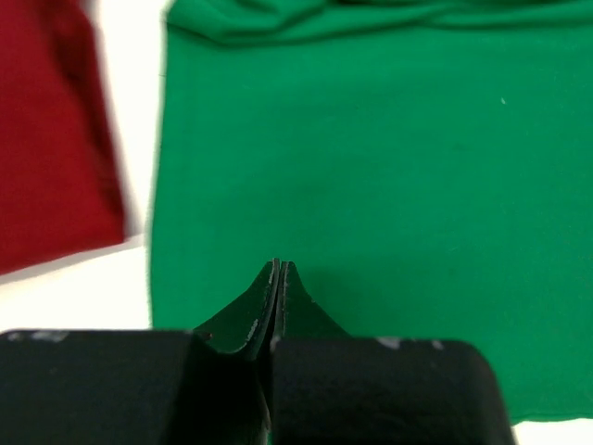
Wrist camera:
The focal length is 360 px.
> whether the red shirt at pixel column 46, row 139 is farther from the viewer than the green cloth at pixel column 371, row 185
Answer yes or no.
No.
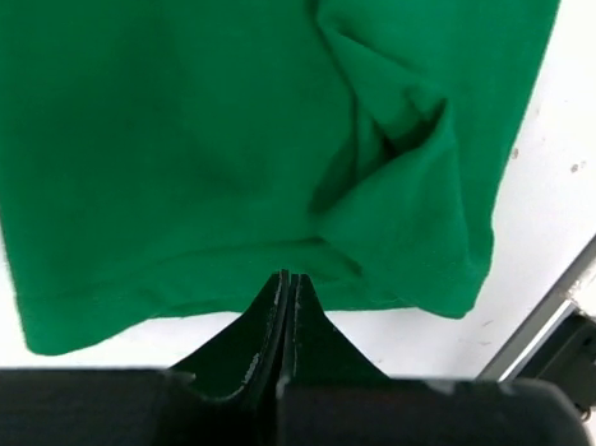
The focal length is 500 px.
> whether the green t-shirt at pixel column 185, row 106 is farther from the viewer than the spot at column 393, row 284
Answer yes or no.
No.
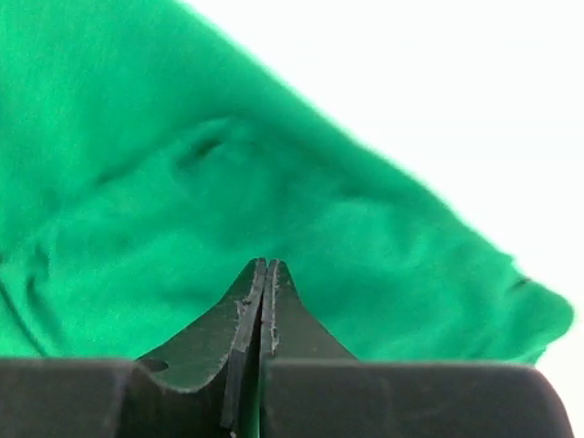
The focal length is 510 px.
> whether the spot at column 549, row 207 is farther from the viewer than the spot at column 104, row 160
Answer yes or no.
Yes.
